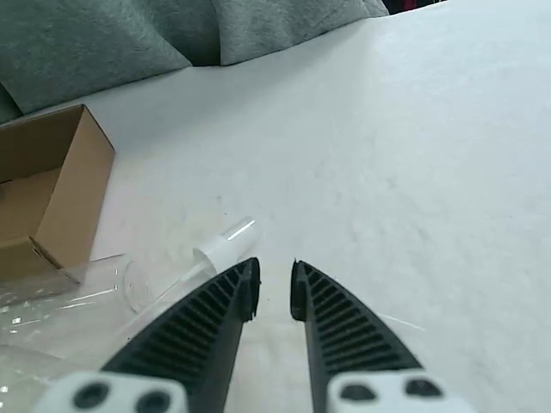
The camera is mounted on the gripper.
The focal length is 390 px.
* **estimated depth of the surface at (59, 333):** 9.3 inches
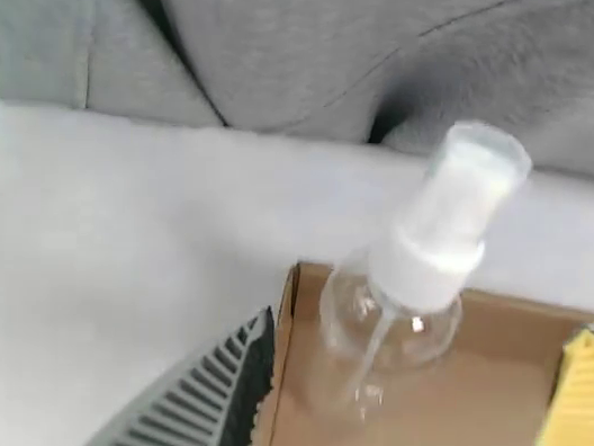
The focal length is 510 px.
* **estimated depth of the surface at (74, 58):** 9.3 inches
